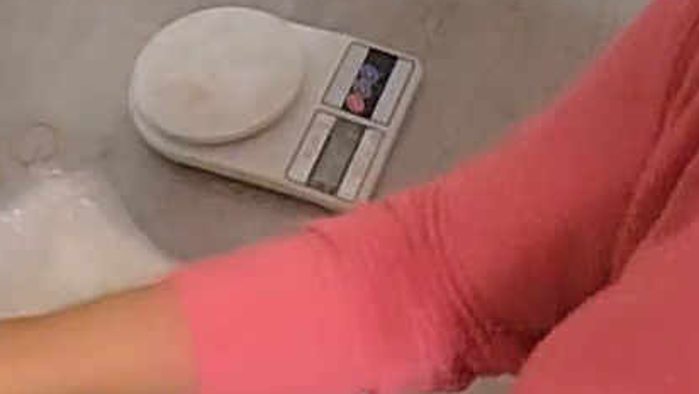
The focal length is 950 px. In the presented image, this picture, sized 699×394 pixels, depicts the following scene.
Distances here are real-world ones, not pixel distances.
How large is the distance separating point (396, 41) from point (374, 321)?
0.426 metres

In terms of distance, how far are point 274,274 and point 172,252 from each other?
0.310 meters

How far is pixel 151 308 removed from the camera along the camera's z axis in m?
0.389

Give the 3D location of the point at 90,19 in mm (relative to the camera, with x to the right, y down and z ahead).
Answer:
(-230, -157, 818)

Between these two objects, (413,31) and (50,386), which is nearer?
(50,386)

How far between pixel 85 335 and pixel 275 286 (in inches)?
3.13

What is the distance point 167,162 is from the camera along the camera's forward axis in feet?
2.362

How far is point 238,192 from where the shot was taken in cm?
71.5

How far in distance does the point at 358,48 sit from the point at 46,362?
47.3 cm

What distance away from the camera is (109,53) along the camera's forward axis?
2.629 feet

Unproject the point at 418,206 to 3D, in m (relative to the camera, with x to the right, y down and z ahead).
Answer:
(0.029, 0.004, 0.413)

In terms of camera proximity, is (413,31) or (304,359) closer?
(304,359)

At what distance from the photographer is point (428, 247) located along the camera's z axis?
0.399 meters

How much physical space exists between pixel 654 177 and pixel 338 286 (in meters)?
0.144

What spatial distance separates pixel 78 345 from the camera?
37.3cm

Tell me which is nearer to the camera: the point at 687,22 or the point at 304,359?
the point at 687,22

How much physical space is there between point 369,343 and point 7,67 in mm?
500

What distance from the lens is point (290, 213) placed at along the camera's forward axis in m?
0.713

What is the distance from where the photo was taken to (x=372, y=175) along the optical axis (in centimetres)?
72.6

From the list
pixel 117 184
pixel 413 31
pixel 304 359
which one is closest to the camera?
pixel 304 359

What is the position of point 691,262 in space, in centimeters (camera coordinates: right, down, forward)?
(9.7, 1.8, 28.3)

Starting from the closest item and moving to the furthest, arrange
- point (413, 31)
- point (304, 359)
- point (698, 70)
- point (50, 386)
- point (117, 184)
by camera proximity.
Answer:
1. point (698, 70)
2. point (50, 386)
3. point (304, 359)
4. point (117, 184)
5. point (413, 31)

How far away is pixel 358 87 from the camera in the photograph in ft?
2.510
